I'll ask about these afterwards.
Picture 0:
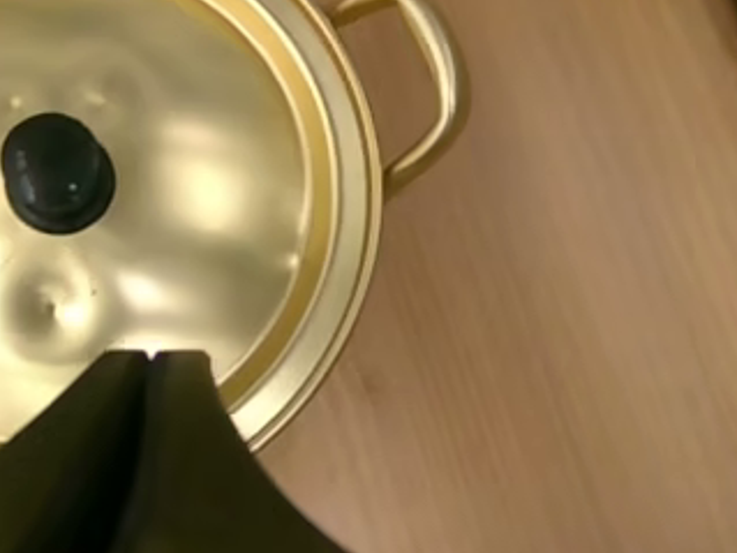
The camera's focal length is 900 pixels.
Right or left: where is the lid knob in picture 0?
left
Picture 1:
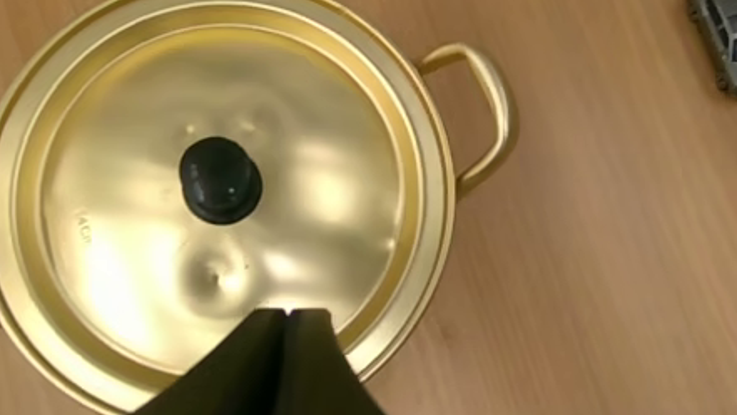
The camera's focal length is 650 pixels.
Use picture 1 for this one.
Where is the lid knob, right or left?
left
